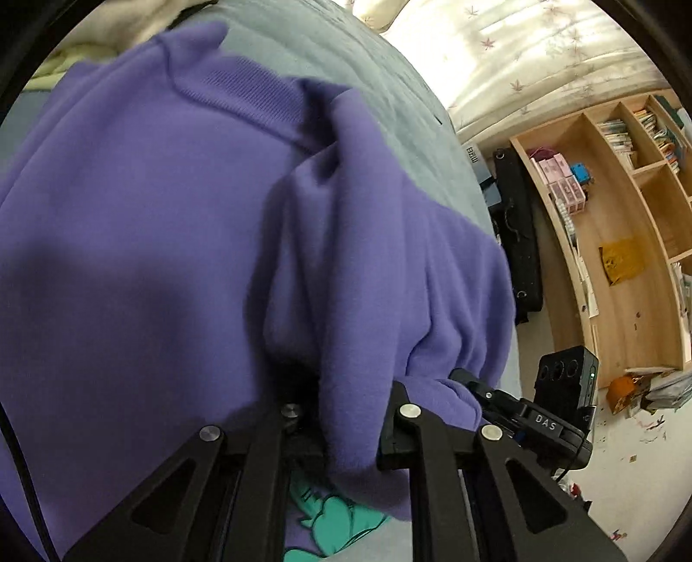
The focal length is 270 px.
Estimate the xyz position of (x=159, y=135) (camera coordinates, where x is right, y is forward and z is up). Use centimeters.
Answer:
(-8.2, 8.1, 7.0)

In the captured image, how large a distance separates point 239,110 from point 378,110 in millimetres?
272

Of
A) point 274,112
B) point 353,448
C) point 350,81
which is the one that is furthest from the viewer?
point 350,81

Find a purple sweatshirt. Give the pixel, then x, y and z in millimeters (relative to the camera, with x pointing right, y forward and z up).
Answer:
(143,242), at (-71, 73, 18)

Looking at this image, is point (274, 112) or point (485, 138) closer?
point (274, 112)

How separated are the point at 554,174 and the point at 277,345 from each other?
54.25 inches

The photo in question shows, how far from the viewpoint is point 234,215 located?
10.1cm

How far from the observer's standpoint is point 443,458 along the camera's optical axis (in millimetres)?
57

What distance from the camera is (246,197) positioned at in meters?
0.11

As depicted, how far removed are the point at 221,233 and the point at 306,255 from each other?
0.122 ft

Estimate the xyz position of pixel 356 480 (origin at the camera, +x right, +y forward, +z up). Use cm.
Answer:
(0.4, 6.9, -5.8)

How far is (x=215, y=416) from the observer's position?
79 mm

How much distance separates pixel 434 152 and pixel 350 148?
0.45 meters

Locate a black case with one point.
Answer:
(519, 242)

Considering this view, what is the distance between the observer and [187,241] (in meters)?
0.09

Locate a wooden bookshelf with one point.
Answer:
(614,242)

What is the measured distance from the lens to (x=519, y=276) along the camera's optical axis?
90.8cm

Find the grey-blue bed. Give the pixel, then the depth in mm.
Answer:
[381, 78], 367 mm

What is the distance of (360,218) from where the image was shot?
86mm

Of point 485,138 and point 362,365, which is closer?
point 362,365

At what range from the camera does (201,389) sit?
3.07 inches
